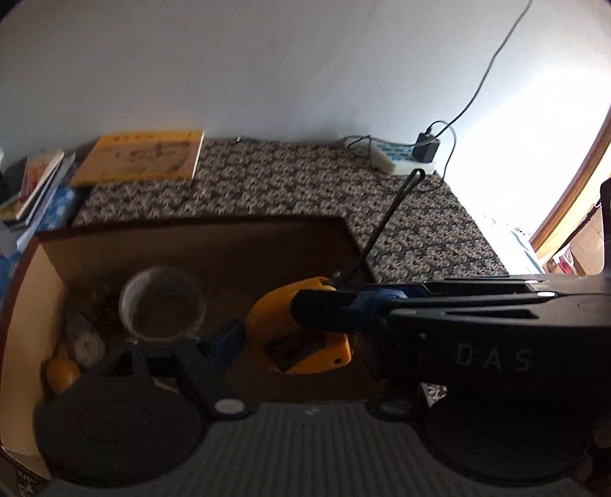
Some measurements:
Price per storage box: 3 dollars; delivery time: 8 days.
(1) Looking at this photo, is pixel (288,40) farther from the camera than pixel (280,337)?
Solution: yes
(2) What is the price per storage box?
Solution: The price per storage box is 3 dollars.
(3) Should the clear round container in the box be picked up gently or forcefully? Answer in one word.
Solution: Gently
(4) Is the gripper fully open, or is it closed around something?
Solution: Closed around something
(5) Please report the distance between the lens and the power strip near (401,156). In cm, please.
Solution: approximately 60.7 cm
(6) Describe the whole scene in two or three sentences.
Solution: A black gripper holds an orange object with a dark strap or loop above an open box that contains a clear round container and some small items. Behind the box is a surface covered in a dark floral pattern, with a flat yellow-orange item and a white power strip on it. A pale wall fills the background, with a black cable running up it.
